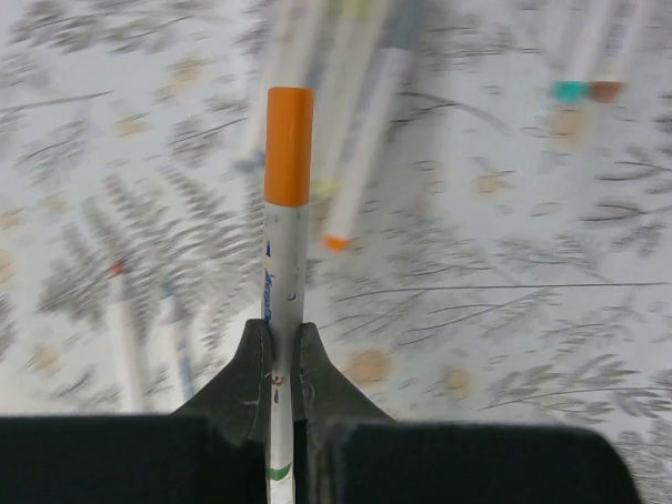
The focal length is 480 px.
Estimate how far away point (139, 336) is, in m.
0.26
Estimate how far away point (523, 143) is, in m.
0.22
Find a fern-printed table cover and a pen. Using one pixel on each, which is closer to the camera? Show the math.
Fern-printed table cover: pixel (533, 299), depth ~ 23.0 cm
Pen: pixel (288, 99), depth ~ 12.3 cm
Comparison: 12.3 < 23.0
Closer to the camera: pen
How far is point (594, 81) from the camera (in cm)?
20.0
